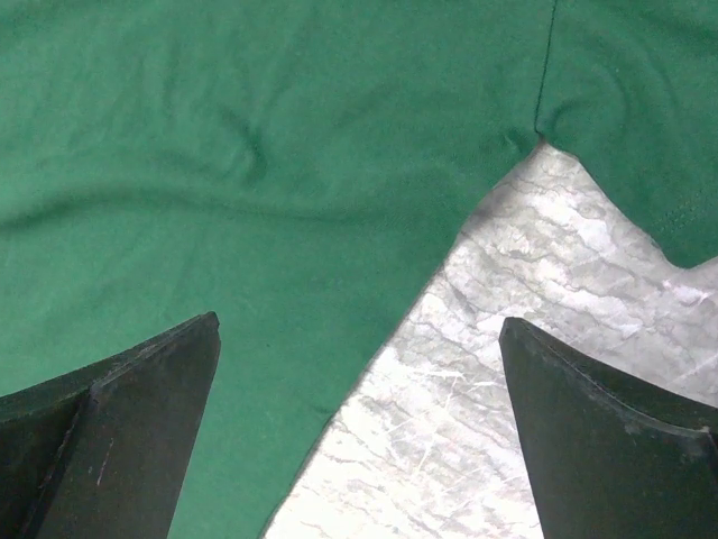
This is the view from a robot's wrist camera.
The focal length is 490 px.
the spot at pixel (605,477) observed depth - 0.081 m
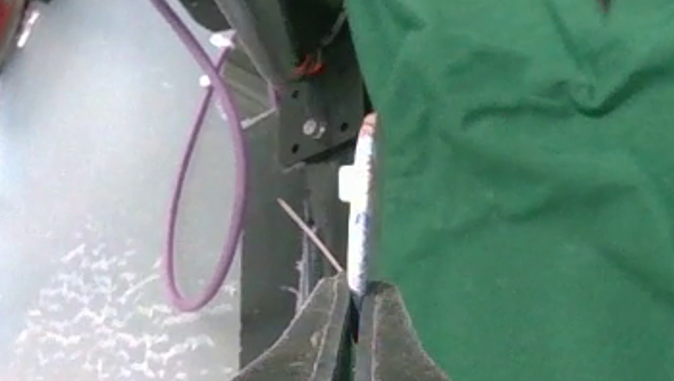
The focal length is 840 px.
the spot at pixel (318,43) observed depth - 0.529 m
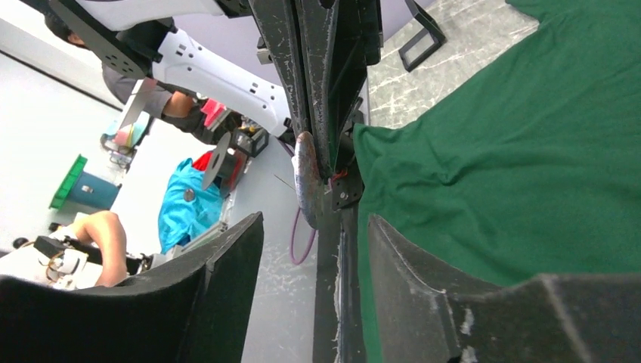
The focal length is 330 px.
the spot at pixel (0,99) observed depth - 2.314 m
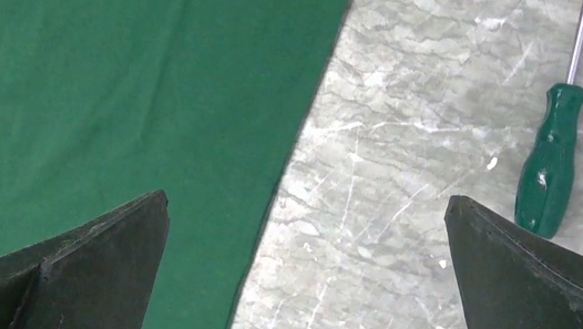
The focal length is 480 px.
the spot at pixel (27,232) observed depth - 0.377 m
